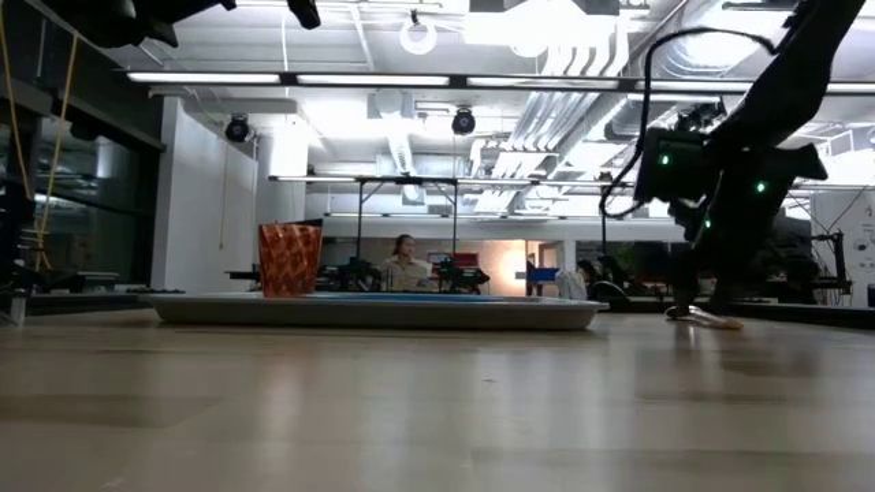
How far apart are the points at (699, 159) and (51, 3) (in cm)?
58.5
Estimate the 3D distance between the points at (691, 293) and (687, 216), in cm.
8.6
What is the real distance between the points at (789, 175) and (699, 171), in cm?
7.0
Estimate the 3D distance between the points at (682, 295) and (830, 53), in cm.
26.3
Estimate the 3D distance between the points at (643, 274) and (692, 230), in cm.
8.2
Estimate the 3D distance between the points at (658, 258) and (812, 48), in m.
0.23
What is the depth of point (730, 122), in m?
0.41
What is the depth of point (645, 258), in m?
0.48
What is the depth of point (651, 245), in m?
0.49
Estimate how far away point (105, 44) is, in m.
0.42
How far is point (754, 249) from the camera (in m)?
0.45
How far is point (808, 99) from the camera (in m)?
0.39
